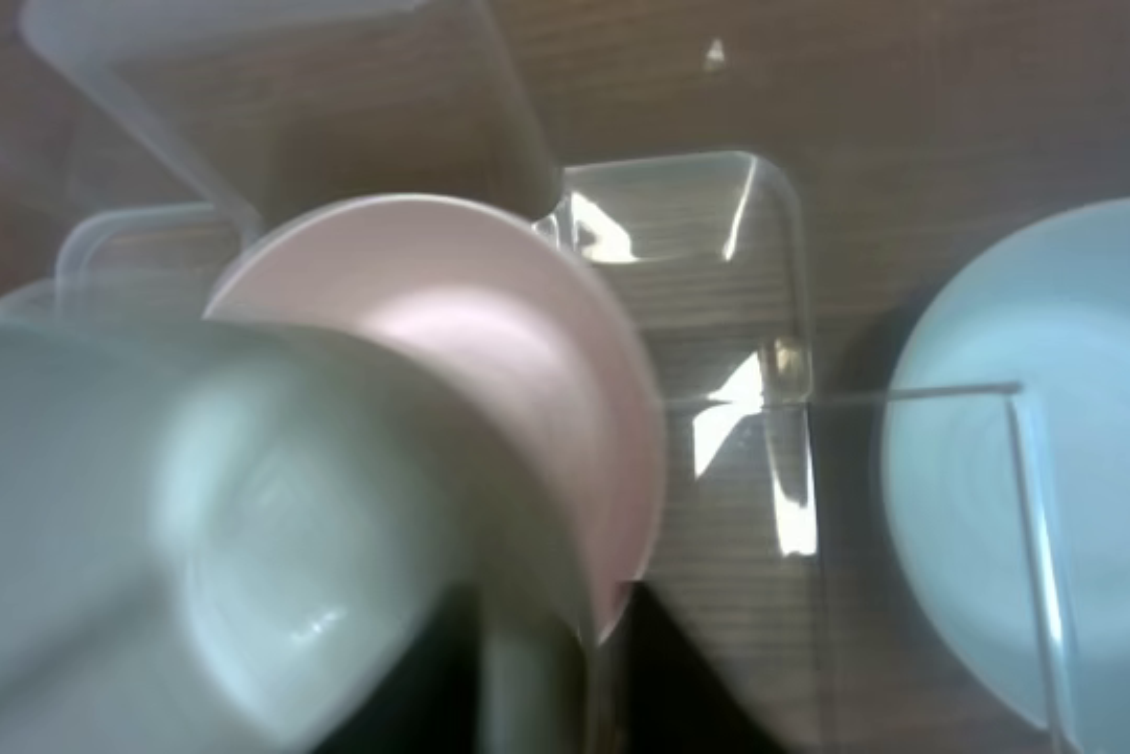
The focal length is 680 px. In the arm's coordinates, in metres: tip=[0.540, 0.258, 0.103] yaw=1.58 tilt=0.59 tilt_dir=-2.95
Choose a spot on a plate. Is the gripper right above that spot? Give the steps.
Plate: pixel (1076, 315)
Spot straight below the gripper: (585, 548)
Offset right in the picture ≈ 0.138 m
Offset up in the picture ≈ 0.067 m
Picture right, in the arm's axes = (cos(yaw), sin(yaw)) = (cos(1.58), sin(1.58)) = (-0.009, 1.000)
Picture up, in the arm's axes = (-sin(yaw), cos(yaw)) = (-1.000, -0.009)
Move = offset right · picture right + offset up · picture up = 0.138 · (-0.009, 1.000) + 0.067 · (-1.000, -0.009) = (-0.068, 0.137) m
Target = tip + move = (0.540, 0.258) + (-0.068, 0.137) = (0.472, 0.395) m
Length of the move = √((-0.068)² + 0.137²) = 0.153 m
Lined up (within 0.02 m)? 0.153 ≥ 0.02, so no
